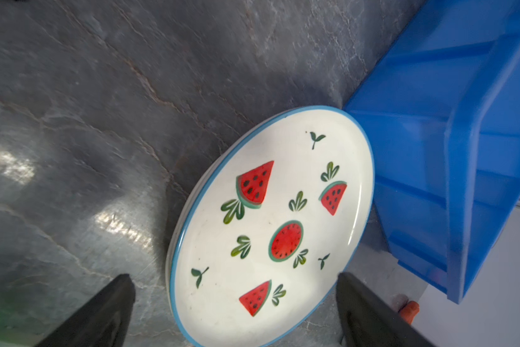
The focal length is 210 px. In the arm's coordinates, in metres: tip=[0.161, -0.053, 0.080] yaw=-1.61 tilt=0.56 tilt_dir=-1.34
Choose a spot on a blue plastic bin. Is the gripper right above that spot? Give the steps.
Blue plastic bin: at (439, 106)
Spot straight below the gripper: (188, 230)
Gap right in the picture ≈ 0.167 m
Gap up in the picture ≈ 0.068 m
Picture right, in the arm's axes = (cos(yaw), sin(yaw)) = (cos(-1.61), sin(-1.61)) = (-0.039, -0.999)
Picture up, in the arm's axes = (-sin(yaw), cos(yaw)) = (0.999, -0.039)
Move = gap right × picture right + gap up × picture up = 0.167 × (-0.039, -0.999) + 0.068 × (0.999, -0.039) = (0.061, -0.169) m
Goal = tip + move = (0.161, -0.053) + (0.061, -0.169) = (0.222, -0.222) m
Length of the move = √(0.061² + (-0.169)²) = 0.180 m
Lined up (within 0.02 m)? 0.180 ≥ 0.02, so no
